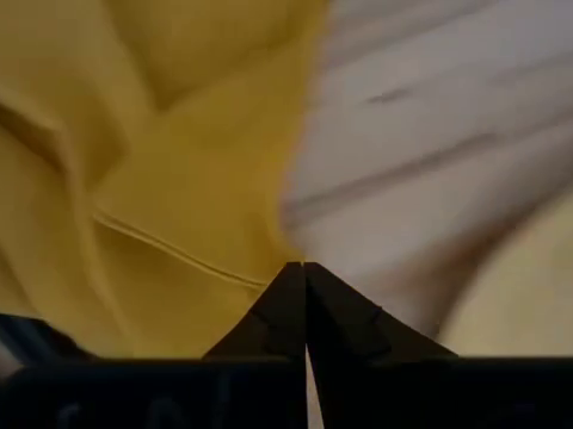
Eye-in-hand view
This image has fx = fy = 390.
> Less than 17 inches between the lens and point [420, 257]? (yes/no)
Yes.
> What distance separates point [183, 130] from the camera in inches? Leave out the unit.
6.7
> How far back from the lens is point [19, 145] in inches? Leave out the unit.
6.4
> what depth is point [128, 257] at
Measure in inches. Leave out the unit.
7.3
